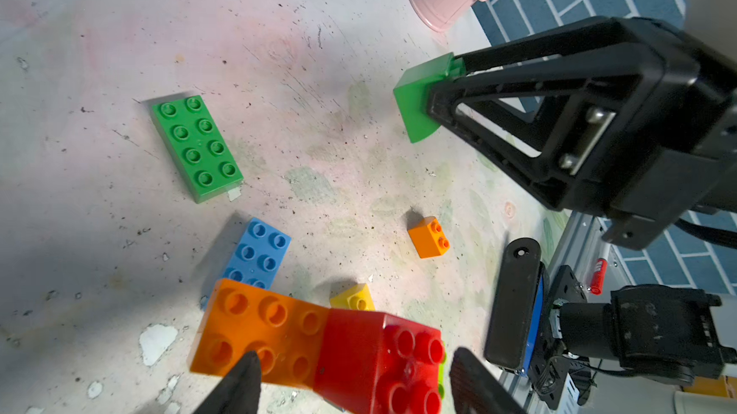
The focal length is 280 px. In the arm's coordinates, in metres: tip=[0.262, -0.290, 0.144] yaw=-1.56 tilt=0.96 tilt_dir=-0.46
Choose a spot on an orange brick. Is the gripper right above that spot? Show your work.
Orange brick: at (259, 320)
Spot straight below the gripper: (318, 344)
Error right in the image ≈ -0.024 m
Error up in the image ≈ 0.009 m
Image right, in the arm's axes = (cos(yaw), sin(yaw)) = (cos(-1.56), sin(-1.56)) = (0.011, -1.000)
Image up, in the arm's axes = (-sin(yaw), cos(yaw)) = (1.000, 0.011)
Move = error right × image right + error up × image up = -0.024 × (0.011, -1.000) + 0.009 × (1.000, 0.011) = (0.009, 0.024) m
New position = tip + move = (0.262, -0.290) + (0.009, 0.024) = (0.271, -0.266) m
Distance to move = √(0.009² + 0.024²) = 0.026 m
Lined up (within 0.02 m)? 0.026 ≥ 0.02, so no
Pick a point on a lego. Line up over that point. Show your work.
Lego: at (183, 121)
Spot straight below the gripper: (318, 344)
Error right in the image ≈ -0.066 m
Error up in the image ≈ 0.124 m
Image right, in the arm's axes = (cos(yaw), sin(yaw)) = (cos(-1.56), sin(-1.56)) = (0.011, -1.000)
Image up, in the arm's axes = (-sin(yaw), cos(yaw)) = (1.000, 0.011)
Move = error right × image right + error up × image up = -0.066 × (0.011, -1.000) + 0.124 × (1.000, 0.011) = (0.123, 0.067) m
New position = tip + move = (0.262, -0.290) + (0.123, 0.067) = (0.385, -0.223) m
Distance to move = √(0.123² + 0.067²) = 0.140 m
Lined up already (within 0.02 m)? 0.140 ≥ 0.02, so no
